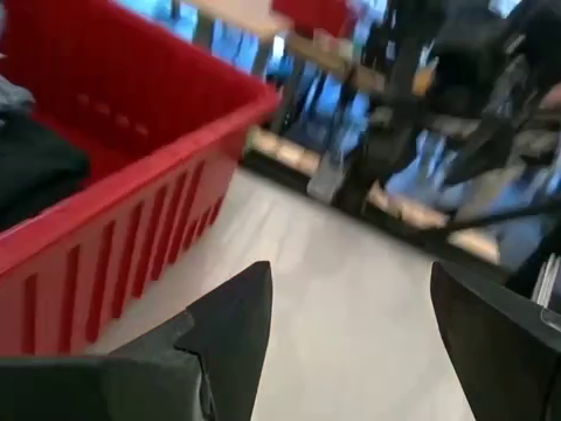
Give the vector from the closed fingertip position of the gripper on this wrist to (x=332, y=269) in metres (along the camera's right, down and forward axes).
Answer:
(0.066, 0.077, 0.510)

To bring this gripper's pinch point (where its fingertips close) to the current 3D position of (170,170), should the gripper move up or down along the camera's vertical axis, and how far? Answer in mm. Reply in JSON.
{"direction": "up", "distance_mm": 49}

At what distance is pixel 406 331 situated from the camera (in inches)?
21.93

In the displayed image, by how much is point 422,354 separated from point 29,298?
0.491 meters

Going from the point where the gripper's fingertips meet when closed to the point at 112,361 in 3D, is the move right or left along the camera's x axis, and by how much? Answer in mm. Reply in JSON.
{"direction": "left", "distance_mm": 37}

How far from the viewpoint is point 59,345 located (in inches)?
11.42

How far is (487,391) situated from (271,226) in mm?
586

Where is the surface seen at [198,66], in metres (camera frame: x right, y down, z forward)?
(-0.106, -0.188, 0.505)

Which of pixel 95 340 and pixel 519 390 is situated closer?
pixel 519 390

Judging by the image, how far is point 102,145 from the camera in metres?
0.598

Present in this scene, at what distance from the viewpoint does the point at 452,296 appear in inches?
3.43

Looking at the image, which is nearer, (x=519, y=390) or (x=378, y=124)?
(x=519, y=390)

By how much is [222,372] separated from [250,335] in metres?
0.016

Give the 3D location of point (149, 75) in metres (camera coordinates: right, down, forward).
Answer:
(-0.176, -0.182, 0.530)

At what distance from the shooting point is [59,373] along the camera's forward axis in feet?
0.121

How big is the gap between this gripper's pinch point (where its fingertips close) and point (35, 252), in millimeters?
158

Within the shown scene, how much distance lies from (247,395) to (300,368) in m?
0.394

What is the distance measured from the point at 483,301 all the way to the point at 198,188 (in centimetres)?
34.2

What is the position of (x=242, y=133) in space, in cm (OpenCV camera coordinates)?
(-3.9, -8.1, 40.7)

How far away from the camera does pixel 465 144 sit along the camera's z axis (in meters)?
0.358

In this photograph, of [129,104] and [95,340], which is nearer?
[95,340]

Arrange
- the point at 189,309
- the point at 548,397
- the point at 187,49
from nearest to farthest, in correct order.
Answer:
the point at 548,397
the point at 189,309
the point at 187,49

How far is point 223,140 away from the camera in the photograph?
36.3 centimetres

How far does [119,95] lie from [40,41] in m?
0.114

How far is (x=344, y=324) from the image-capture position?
1.733 ft

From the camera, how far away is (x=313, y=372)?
44.8cm

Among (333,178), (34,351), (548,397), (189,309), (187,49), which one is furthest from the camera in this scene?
(333,178)
